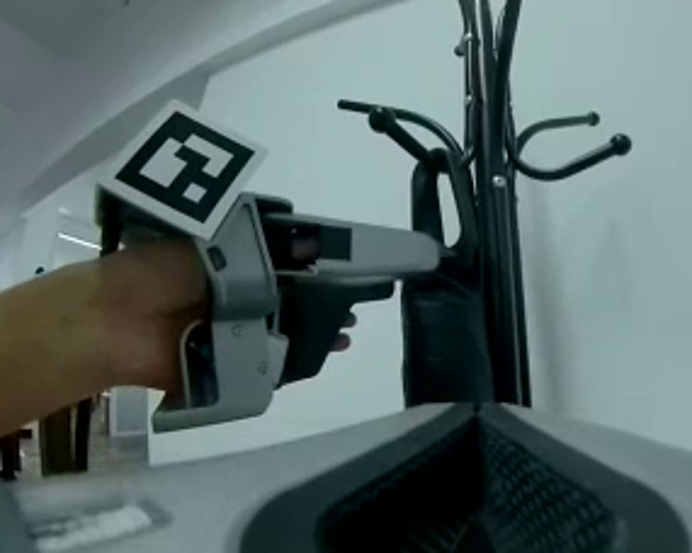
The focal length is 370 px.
Q: Which sits further from the lens, point (x=251, y=25) or point (x=372, y=348)?
[a] point (x=372, y=348) [b] point (x=251, y=25)
A: [b] point (x=251, y=25)
Q: In this picture, how far from the camera is point (x=443, y=71)?
[a] 30.7 inches [b] 60.8 inches [c] 120.5 inches [d] 15.5 inches
A: [a] 30.7 inches
Q: Tell me the distance from the viewpoint to point (x=193, y=195).
[a] 4.1 inches [b] 1.3 inches [c] 2.3 inches [d] 7.2 inches
A: [d] 7.2 inches
Q: Estimate depth: point (x=644, y=13).
[a] 10.9 inches [b] 3.3 inches [c] 19.8 inches [d] 6.0 inches
A: [c] 19.8 inches
Q: Is point (x=214, y=6) nearer than 40 inches to the camera or not?
[a] Yes [b] No
A: [b] No
Q: How far is point (x=443, y=71) located from point (x=193, y=195)?
[a] 109.2 inches [b] 58.8 inches [c] 202.7 inches [d] 31.7 inches
A: [d] 31.7 inches
Q: How far into the scene is point (x=251, y=333), counting from the camera?
[a] 1.9 inches [b] 3.8 inches [c] 15.4 inches [d] 7.6 inches
A: [d] 7.6 inches
Q: Straight-line distance, point (x=251, y=25) to point (x=251, y=333)?
[a] 34.2 inches [b] 59.4 inches
A: [b] 59.4 inches
